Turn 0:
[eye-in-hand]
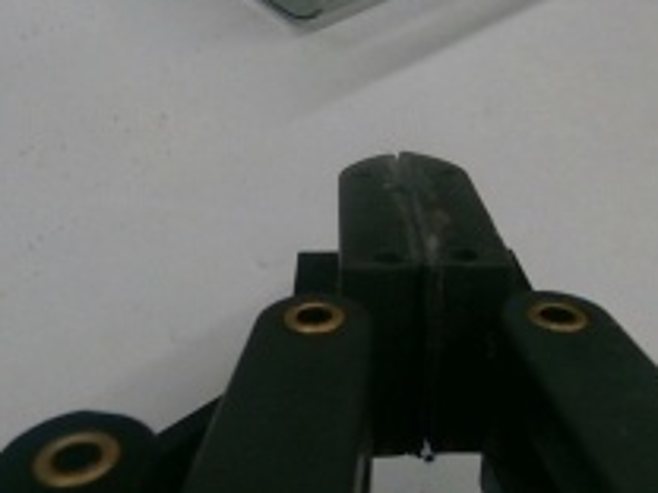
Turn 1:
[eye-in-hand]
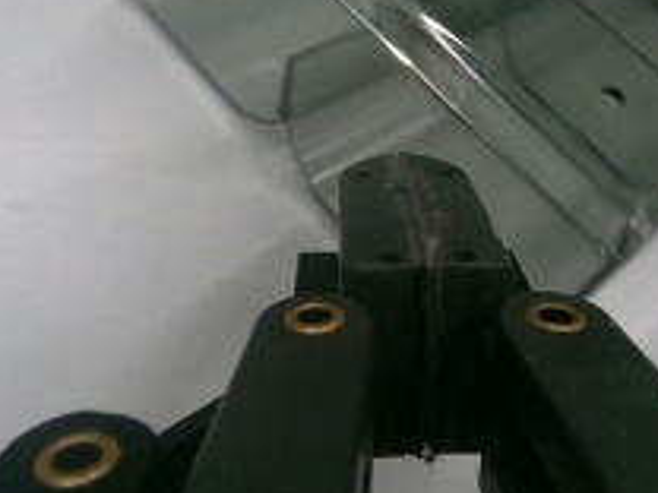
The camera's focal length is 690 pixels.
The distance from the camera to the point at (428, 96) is 14.6 centimeters.
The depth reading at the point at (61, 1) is 15.2 centimeters.
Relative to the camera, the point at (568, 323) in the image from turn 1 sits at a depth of 7.7 centimeters.
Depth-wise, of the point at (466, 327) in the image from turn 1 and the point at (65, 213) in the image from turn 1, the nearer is the point at (466, 327) in the image from turn 1.
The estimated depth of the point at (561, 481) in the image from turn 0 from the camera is 6.4 centimeters.
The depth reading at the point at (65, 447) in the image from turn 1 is 6.3 centimeters.
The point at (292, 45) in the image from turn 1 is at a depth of 15.4 centimeters.
